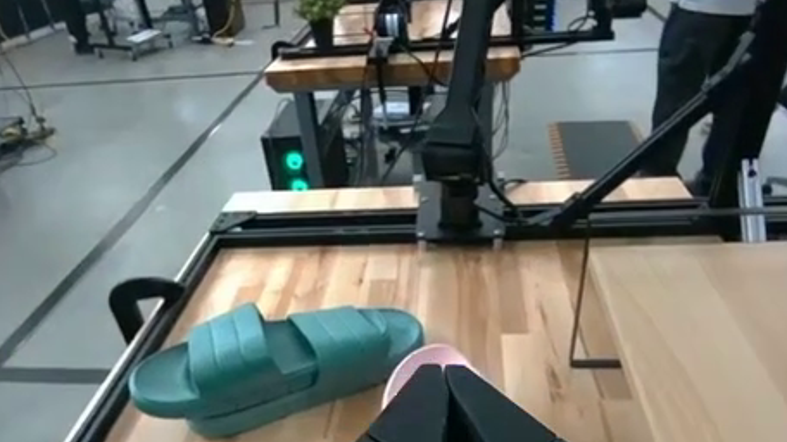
- Quick one: is the teal-green slide near (256,368) under 30 cm wide?
- yes
- How long would the teal-green slide near (256,368) be if I held it up to a ruler in cm?
- about 28.7 cm
- Please tell me the depth of the teal-green slide near (256,368) as seen from the camera. Give it in cm.
- about 52.8 cm
